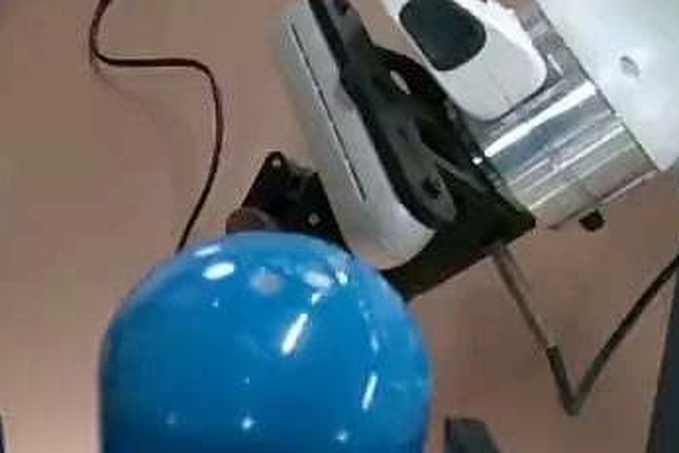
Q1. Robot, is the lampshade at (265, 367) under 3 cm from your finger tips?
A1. no

